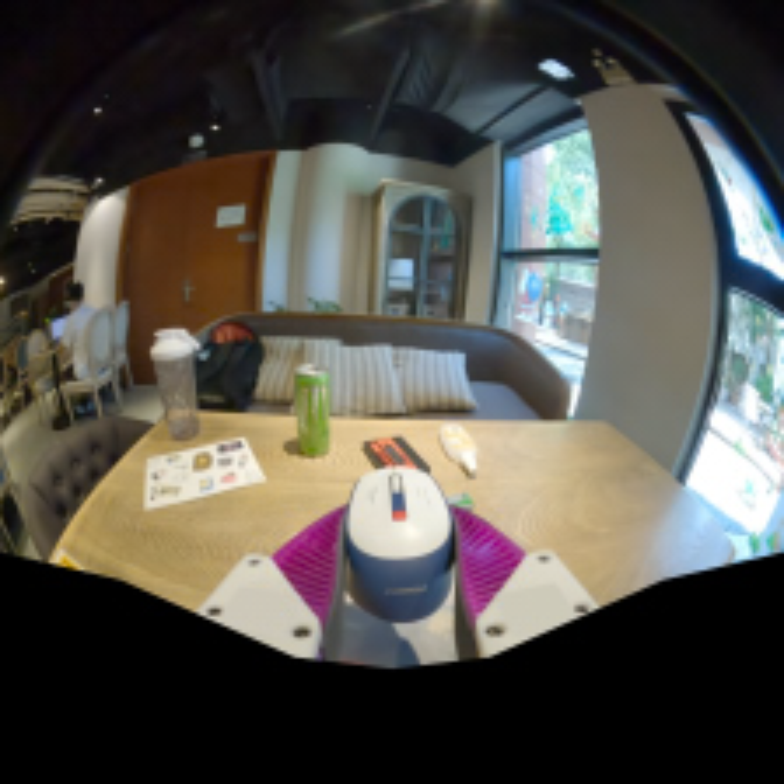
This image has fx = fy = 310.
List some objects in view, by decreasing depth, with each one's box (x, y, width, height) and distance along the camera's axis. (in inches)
- glass door cabinet: [371, 182, 98, 136], 101.1 in
- gray sofa: [196, 312, 374, 108], 63.0 in
- striped pillow: [256, 336, 84, 66], 56.8 in
- striped pillow: [396, 346, 80, 67], 54.2 in
- striped pillow: [304, 340, 102, 76], 52.3 in
- black backpack: [196, 322, 66, 91], 50.3 in
- white plastic tube: [441, 424, 35, 52], 22.3 in
- black and red packet: [364, 438, 66, 34], 20.8 in
- green can: [294, 364, 35, 94], 19.0 in
- clear shaker bottle: [150, 329, 50, 112], 17.8 in
- white sticker sheet: [144, 438, 122, 73], 16.6 in

